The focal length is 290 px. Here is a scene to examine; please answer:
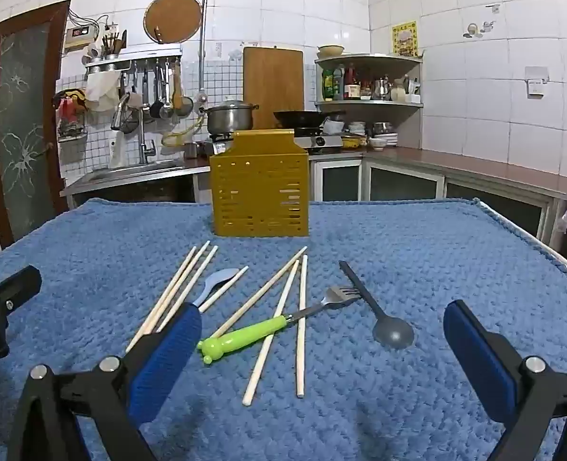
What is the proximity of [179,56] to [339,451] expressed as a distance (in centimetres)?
180.9

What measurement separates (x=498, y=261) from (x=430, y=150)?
1631mm

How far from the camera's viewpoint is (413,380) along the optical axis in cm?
18.3

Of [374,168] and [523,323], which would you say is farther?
[374,168]

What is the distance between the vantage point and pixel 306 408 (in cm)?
17.5

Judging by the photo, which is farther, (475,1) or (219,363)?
(475,1)

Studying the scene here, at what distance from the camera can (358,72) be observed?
1.741 metres

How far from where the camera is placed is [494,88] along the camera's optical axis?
3.857 feet

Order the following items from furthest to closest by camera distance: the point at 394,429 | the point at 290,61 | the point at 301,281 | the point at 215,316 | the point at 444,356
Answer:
the point at 290,61 → the point at 301,281 → the point at 215,316 → the point at 444,356 → the point at 394,429

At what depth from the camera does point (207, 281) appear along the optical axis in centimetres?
32.2

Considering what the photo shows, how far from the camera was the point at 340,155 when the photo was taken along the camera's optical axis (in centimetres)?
147.1

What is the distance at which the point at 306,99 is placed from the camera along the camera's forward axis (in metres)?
1.896

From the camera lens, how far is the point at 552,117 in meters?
0.905

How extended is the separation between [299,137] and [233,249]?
114.9cm

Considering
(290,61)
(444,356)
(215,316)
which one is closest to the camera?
(444,356)

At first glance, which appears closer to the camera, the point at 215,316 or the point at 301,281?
the point at 215,316

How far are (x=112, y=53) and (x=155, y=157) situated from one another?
684 mm

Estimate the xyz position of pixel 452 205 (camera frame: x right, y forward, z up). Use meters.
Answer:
(0.368, 0.566, 0.052)

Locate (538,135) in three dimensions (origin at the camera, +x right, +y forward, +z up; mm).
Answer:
(1283, 1015, 480)

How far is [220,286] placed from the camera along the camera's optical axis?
0.328 m

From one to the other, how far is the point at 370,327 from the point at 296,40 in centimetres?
202.8

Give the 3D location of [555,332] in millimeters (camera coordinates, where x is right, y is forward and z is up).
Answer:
(261, 181, -108)

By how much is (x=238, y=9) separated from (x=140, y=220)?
167.1 cm
